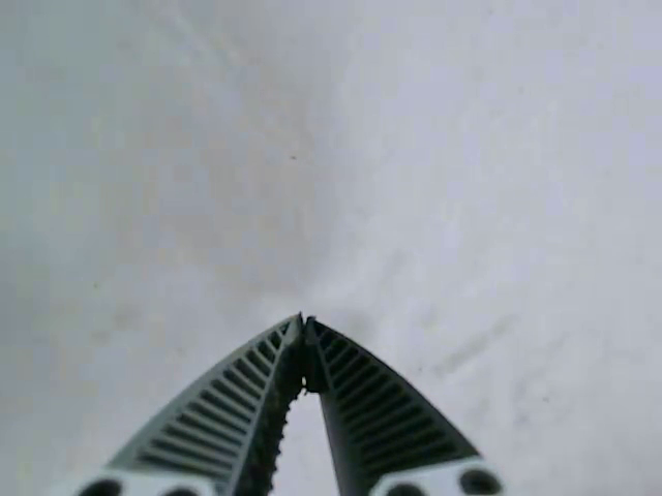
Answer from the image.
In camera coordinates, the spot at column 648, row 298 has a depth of 6 in.
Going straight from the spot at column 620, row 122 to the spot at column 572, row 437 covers 4 in.
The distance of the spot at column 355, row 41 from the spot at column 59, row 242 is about 4 in.
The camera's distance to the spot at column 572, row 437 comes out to 6 in.
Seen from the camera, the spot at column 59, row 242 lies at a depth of 5 in.
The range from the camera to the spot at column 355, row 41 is 5 in.
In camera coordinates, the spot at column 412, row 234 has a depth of 5 in.
